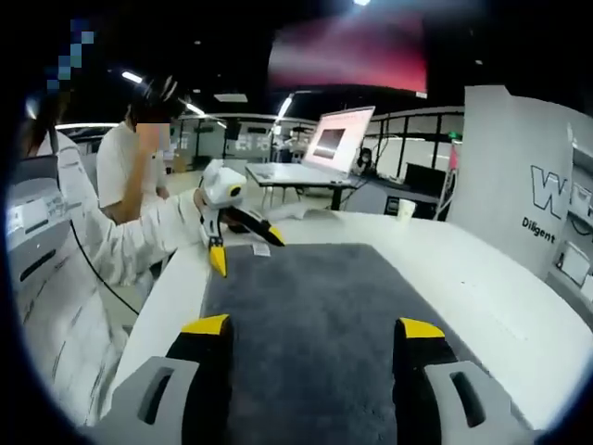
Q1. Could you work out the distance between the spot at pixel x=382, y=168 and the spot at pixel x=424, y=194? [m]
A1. 2.78 m

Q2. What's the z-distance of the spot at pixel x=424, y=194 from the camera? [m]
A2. 2.26 m

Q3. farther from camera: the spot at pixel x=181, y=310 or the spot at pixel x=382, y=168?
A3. The spot at pixel x=382, y=168

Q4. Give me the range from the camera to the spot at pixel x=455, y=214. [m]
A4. 2.12 m

